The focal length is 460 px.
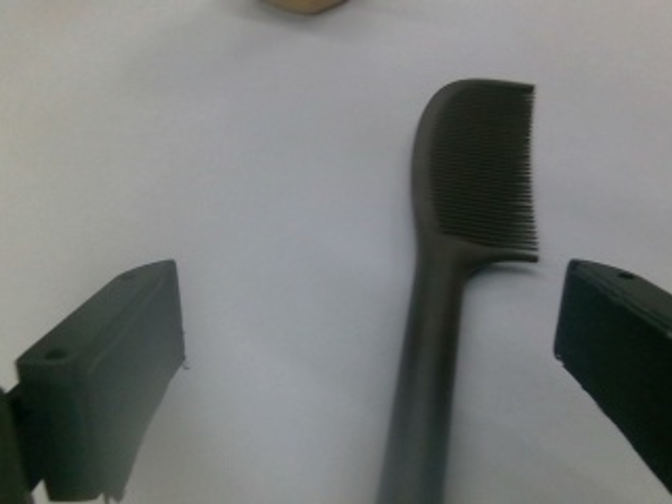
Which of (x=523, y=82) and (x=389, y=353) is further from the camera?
(x=523, y=82)

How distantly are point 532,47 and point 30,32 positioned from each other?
33.8 centimetres

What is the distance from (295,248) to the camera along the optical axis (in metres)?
0.197

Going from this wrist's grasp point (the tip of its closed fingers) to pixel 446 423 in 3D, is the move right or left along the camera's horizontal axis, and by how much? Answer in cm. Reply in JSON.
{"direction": "right", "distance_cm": 3.0}

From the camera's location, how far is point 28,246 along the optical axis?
0.218 m

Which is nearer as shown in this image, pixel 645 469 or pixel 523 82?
pixel 645 469

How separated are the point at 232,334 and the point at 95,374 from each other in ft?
0.391

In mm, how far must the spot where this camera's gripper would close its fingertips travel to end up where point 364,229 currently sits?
87

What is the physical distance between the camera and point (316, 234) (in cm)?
19.9

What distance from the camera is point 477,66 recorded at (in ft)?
0.788

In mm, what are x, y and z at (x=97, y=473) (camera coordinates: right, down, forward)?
(-33, 31, 63)

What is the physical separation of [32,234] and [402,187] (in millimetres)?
182

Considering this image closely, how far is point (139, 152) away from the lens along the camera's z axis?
242 mm

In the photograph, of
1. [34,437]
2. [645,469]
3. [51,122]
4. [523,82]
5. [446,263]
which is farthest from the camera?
[51,122]

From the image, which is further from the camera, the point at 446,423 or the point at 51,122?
the point at 51,122

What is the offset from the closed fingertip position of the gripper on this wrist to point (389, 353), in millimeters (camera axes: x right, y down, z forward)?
(13, 29, 55)

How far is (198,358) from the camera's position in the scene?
0.177 meters

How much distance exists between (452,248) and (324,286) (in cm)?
5.3

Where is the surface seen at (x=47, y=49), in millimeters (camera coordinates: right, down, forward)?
(-199, -140, 309)

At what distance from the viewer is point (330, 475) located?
0.491 ft

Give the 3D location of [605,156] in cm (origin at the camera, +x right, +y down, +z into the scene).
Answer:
(11.8, -4.2, 20.0)

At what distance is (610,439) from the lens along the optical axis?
144 mm

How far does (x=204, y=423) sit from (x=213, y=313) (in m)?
0.043

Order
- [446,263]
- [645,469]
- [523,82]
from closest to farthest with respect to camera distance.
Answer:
[645,469] → [446,263] → [523,82]

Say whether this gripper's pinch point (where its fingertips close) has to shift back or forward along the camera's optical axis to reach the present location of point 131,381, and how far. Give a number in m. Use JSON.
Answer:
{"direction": "back", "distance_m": 0.041}

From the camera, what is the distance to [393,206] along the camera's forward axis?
0.201m
